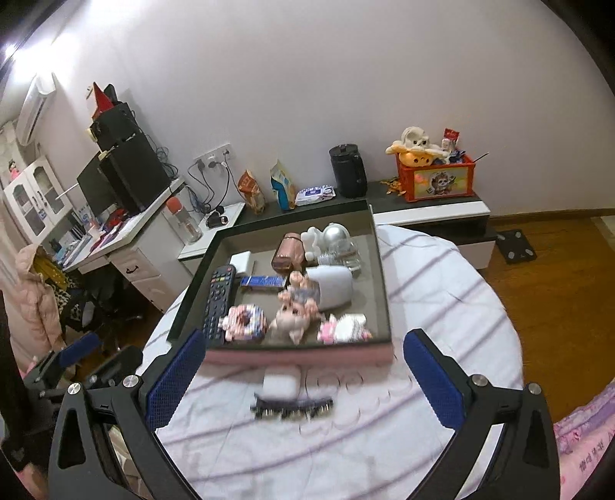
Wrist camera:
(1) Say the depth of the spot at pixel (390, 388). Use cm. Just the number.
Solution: 20.5
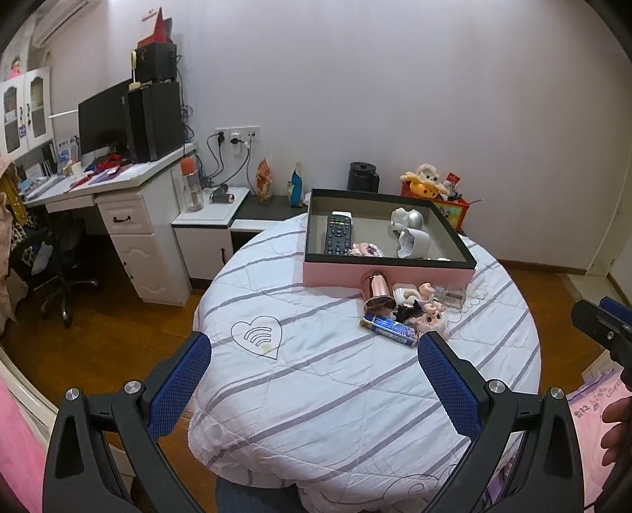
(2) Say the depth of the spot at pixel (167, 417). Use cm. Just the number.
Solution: 6.1
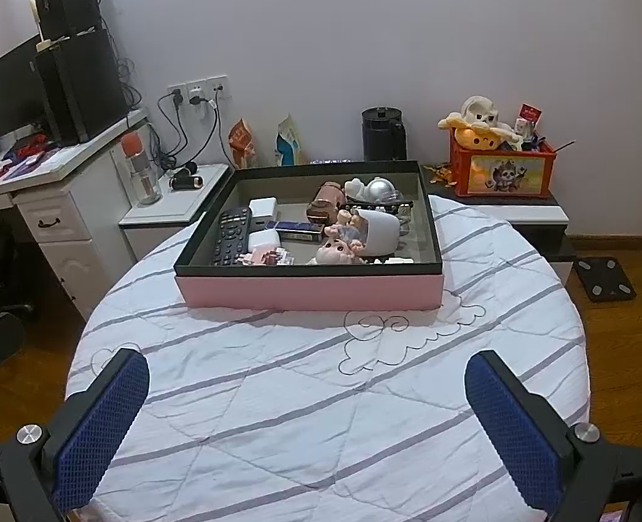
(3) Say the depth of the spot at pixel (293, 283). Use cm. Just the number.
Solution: 37.5
